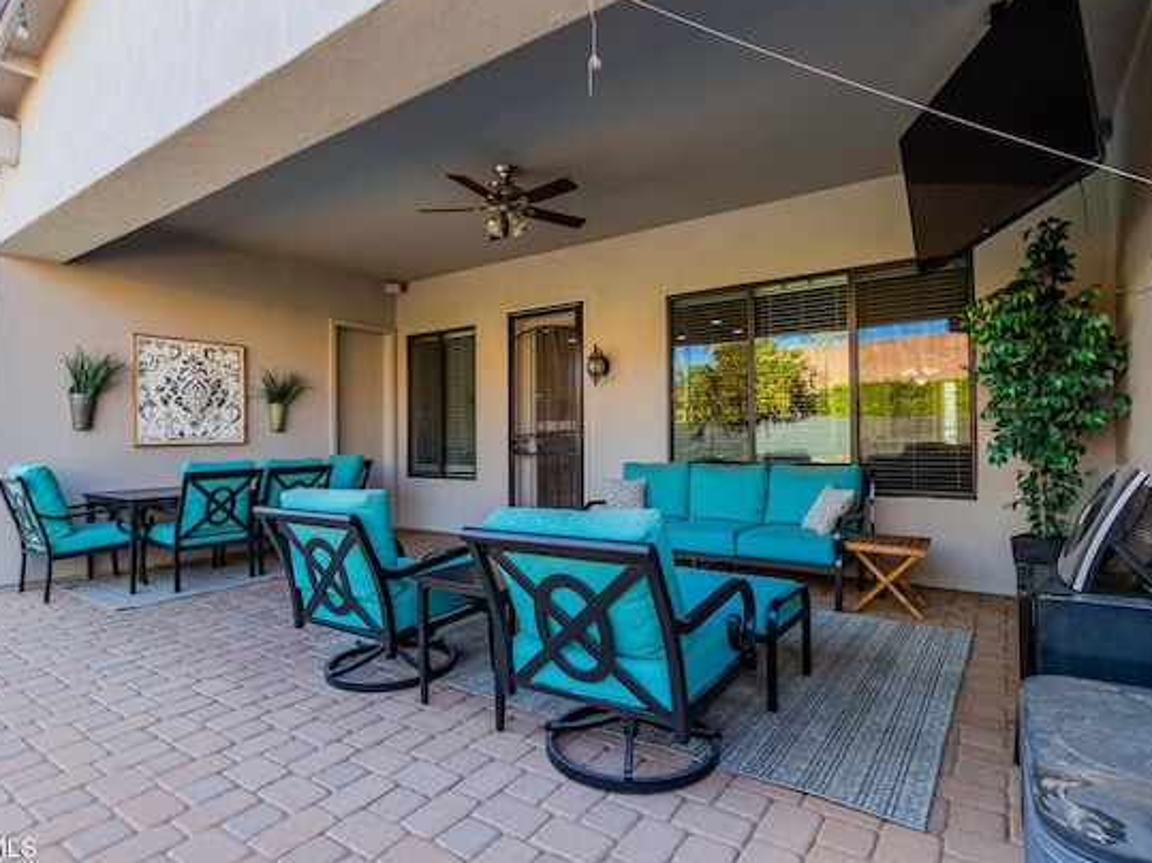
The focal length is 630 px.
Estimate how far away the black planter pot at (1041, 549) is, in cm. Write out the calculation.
Endpoints: (1010, 543), (1063, 546)
Physical size ≈ 30.9 cm
Size in the image = √((1063 - 1010)² + (546 - 543)²) = 53 px
Depth = focal length · physical size / size in the image = 630 · 30.9 / 53 = 367.3 cm
